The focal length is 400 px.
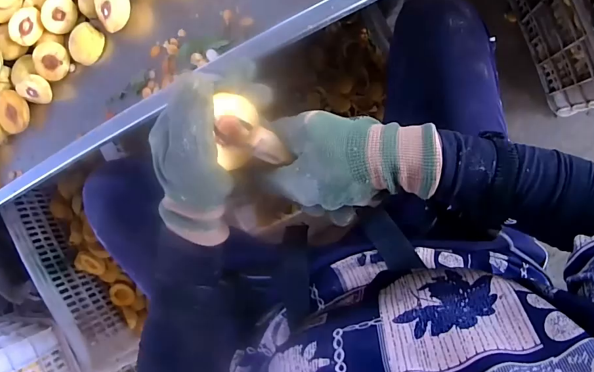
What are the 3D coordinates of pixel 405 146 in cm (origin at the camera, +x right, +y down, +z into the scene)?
(7.6, -2.6, 27.4)

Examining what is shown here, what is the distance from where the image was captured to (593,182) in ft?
0.803

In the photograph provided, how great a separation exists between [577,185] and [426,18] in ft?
0.850

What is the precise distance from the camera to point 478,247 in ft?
1.376

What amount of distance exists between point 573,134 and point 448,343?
752 millimetres

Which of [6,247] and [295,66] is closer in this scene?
[295,66]

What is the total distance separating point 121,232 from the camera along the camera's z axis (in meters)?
0.460

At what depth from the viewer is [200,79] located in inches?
11.02

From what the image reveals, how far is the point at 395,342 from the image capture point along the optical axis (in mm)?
267

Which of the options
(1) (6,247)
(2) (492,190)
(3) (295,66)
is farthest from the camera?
(1) (6,247)

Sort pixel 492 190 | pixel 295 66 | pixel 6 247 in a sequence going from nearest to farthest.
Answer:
pixel 492 190 → pixel 295 66 → pixel 6 247

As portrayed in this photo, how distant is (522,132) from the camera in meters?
0.791

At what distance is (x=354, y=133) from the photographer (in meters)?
0.283

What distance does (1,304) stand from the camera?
100.0cm

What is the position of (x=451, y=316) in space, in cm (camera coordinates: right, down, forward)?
(11.0, 9.6, 26.3)

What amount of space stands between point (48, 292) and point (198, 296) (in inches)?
24.25

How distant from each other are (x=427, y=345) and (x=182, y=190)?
208 millimetres

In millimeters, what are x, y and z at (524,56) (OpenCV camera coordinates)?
(512, -262, 758)

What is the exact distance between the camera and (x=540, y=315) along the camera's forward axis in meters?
0.224

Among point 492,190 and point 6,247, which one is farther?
point 6,247

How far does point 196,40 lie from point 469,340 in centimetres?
43.6

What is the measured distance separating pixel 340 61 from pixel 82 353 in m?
0.788
